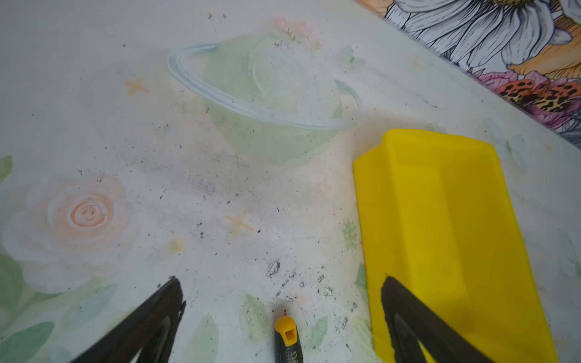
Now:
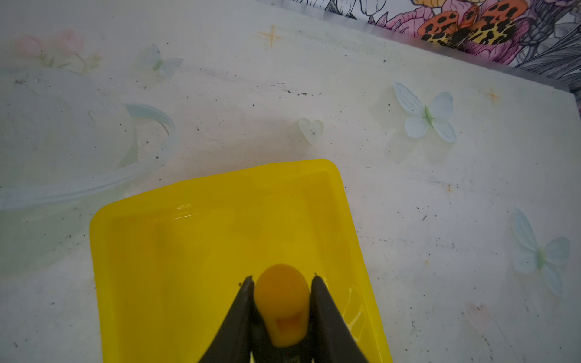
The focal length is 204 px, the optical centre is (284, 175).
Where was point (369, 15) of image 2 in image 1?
[470, 67]
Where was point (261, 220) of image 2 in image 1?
[414, 180]
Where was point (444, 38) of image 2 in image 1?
[516, 98]
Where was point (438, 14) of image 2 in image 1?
[520, 80]
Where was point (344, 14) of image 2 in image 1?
[453, 61]
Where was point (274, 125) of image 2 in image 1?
[417, 121]
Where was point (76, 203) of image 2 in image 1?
[309, 132]
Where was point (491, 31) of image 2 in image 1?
[552, 101]
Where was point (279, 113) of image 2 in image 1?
[420, 115]
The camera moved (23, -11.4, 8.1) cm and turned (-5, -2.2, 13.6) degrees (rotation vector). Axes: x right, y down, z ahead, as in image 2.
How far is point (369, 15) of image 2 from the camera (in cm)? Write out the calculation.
Same point in image 1: (470, 67)
Lens distortion: small, but non-square pixels can throw off triangulation
Estimated depth ≈ 34.3 cm
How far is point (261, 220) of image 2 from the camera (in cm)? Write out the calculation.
Same point in image 1: (414, 180)
Lens distortion: small
Corrected for the turn = (414, 180) rotated by (5, 2.2, -13.6) degrees = (422, 129)
Parallax in x = 422 - 261 = 161 px
Pixels from centre = 422 - 284 = 138 px
Depth = (focal length * move right - pixels from centre * move ahead) / parallax = (204 * 23 - 138 * 8.1) / 161 = (4692 - 1117.8) / 161 = 3574.2 / 161 = 22.2 cm
